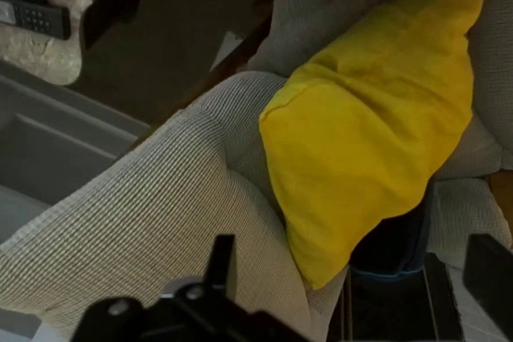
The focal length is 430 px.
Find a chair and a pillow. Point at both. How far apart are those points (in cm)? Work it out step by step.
Chair: pixel (176, 208), depth ≈ 49.0 cm
Pillow: pixel (370, 120), depth ≈ 48.6 cm
Gap in the image plane ≈ 24.2 cm
Depth gap = 49.0 − 48.6 = 0.4 cm
Total distance = √(gap in the image plane² + depth gap²) = √(24.2² + 0.4²) = 24.2 cm
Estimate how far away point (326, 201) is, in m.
0.554
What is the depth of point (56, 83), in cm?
75.5
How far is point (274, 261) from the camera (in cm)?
64.2
